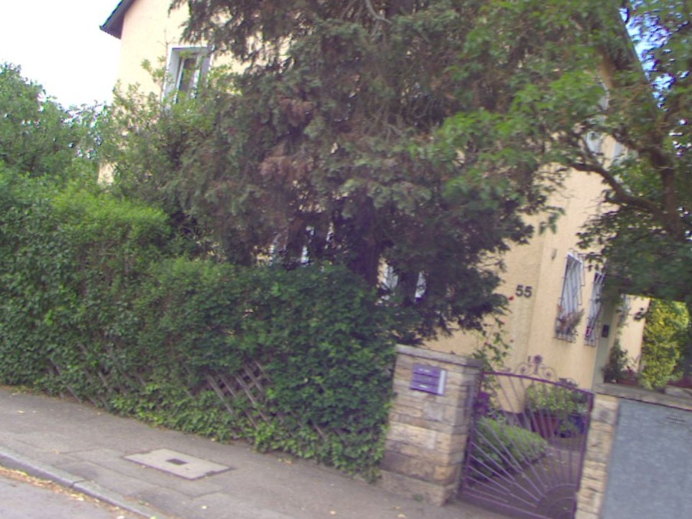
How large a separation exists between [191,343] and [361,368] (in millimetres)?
1824

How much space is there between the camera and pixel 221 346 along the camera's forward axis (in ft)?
23.7

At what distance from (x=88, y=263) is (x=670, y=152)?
569 cm

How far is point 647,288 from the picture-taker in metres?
5.87

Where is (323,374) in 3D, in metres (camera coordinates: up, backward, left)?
(-0.99, -6.72, 0.21)

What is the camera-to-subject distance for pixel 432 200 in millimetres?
5902

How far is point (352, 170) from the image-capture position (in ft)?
21.3

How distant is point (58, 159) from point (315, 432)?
15.2 ft

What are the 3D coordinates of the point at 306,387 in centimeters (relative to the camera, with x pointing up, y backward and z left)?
(-113, -686, 36)

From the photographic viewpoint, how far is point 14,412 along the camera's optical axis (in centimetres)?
744

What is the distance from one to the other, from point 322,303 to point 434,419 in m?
1.39

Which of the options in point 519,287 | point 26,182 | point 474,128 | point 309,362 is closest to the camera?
point 474,128

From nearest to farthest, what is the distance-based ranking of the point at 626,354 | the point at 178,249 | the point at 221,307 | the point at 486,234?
the point at 486,234, the point at 221,307, the point at 178,249, the point at 626,354

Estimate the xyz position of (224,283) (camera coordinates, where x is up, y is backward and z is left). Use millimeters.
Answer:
(-221, -7188, 1148)

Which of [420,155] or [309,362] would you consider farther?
[309,362]

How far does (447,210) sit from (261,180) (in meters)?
2.05

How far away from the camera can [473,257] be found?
703 centimetres

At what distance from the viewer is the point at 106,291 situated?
7.89 meters

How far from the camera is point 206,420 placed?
23.9ft

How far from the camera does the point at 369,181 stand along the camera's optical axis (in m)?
5.90

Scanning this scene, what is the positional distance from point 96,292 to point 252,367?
1.93 metres

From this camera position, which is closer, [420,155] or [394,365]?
[420,155]

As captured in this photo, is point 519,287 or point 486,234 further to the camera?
point 519,287
